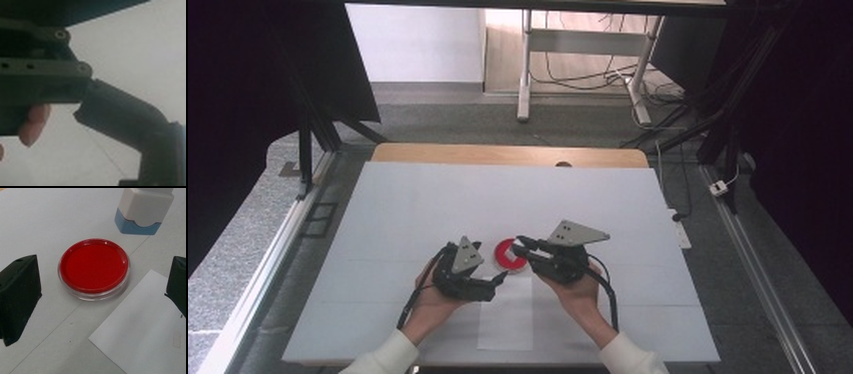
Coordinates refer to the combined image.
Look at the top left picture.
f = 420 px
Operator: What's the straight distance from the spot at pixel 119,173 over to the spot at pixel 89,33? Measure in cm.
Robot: Around 23.8 centimetres.
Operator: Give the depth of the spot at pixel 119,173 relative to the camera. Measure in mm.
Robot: Estimated at 295 millimetres.
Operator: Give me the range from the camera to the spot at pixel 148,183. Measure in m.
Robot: Around 0.075 metres.
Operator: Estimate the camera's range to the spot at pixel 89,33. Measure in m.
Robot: Maybe 0.496 metres.
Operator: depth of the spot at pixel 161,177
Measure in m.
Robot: Close to 0.077 metres.
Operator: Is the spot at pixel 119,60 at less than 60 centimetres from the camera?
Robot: Yes
